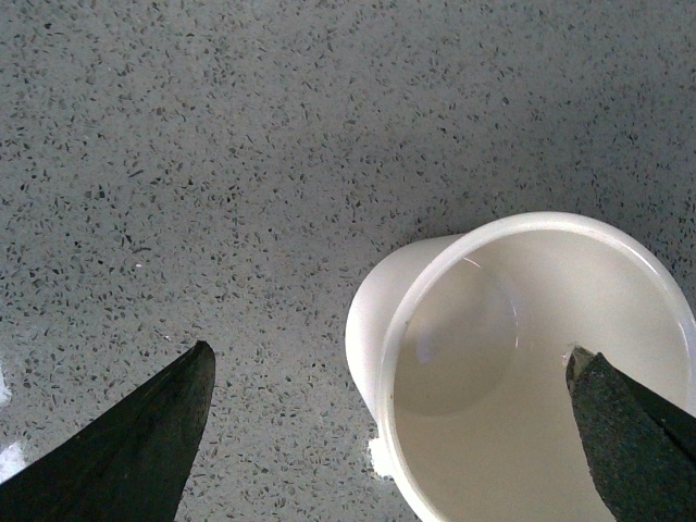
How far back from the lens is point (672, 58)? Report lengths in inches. 8.4 in
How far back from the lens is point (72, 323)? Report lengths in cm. 16.9 cm
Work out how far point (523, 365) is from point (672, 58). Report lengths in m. 0.171 m
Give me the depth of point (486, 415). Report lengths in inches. 7.3 in
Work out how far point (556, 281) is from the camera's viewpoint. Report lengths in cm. 15.8 cm
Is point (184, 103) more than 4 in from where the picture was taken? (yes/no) yes
